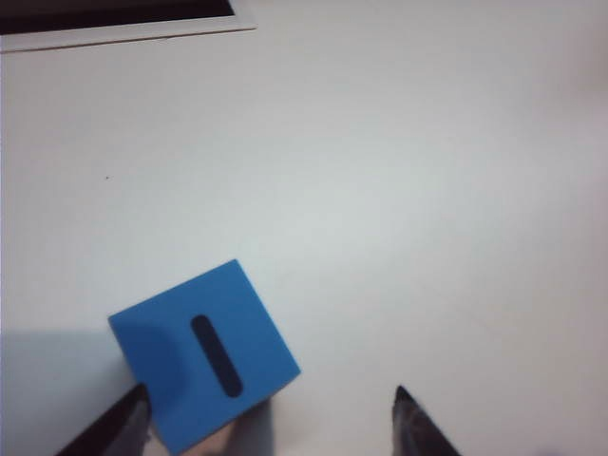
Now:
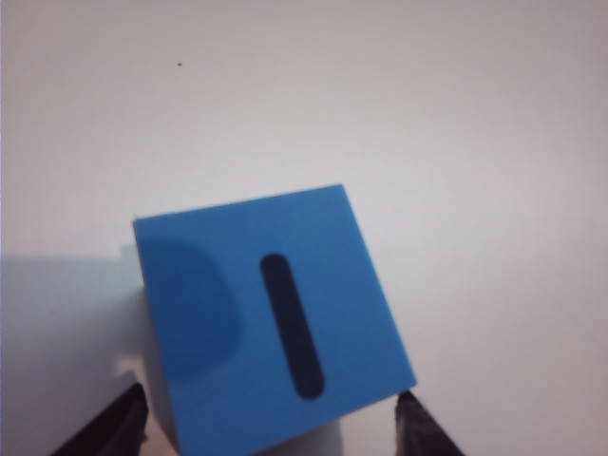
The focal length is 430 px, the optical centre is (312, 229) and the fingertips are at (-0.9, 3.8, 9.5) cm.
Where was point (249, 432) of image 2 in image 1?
[201, 424]
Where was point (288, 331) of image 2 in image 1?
[215, 361]
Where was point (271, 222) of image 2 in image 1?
[193, 296]
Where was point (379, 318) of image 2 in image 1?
[272, 339]
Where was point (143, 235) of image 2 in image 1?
[116, 325]
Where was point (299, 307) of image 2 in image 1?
[220, 344]
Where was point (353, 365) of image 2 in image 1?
[259, 371]
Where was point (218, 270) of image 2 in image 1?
[165, 334]
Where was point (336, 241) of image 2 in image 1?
[237, 297]
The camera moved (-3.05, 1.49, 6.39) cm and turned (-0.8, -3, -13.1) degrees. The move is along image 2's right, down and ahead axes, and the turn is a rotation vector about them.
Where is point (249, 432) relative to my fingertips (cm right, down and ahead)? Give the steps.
Match in image 1: (201, 424)
Lens distortion: small
With the camera's turn undone = (201, 424) rotated by (0.8, 3, 13.1) degrees = (186, 387)
Shift in x = 186 − 249 = -63 px
Pixels from centre = 186 − 312 = -126 px
Depth = (focal length × move right − pixels from centre × move ahead) / shift = (430 × (-3.05) − (-126) × 6.39) / (-63) = (-1311.5 − (-805.14)) / (-63) = -506.36 / (-63) = 8.0 cm
Right of the camera = (x − centre x) × depth / focal length = (249 − 312) × 8.0 / 430 = -1.2 cm
Down from the camera = (y − centre y) × depth / focal length = (432 − 229) × 8.0 / 430 = 3.8 cm
Offset = (right, down, depth) − fingertips = (-1.2, 3.8, 8.0) − (-0.9, 3.8, 9.5) = (-0.3, 0.0, -1.5) cm
Between the fingers? yes
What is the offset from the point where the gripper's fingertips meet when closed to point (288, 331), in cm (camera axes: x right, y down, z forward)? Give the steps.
Match in image 1: (215, 361)
Lens distortion: small
With the camera's turn undone = (215, 361) rotated by (0.8, 3, 13.1) degrees = (212, 331)
Shift in x = 212 − 288 = -76 px
Pixels from centre = 212 − 312 = -100 px
Depth = (focal length × move right − pixels from centre × move ahead) / shift = (430 × (-3.05) − (-100) × 6.39) / (-76) = (-1311.5 − (-639)) / (-76) = -672.5 / (-76) = 8.8 cm
Right of the camera = (x − centre x) × depth / focal length = (288 − 312) × 8.8 / 430 = -0.5 cm
Down from the camera = (y − centre y) × depth / focal length = (331 − 229) × 8.8 / 430 = 2.1 cm
Offset = (right, down, depth) − fingertips = (-0.5, 2.1, 8.8) − (-0.9, 3.8, 9.5) = (0.4, -1.7, -0.7) cm
Between the fingers? no
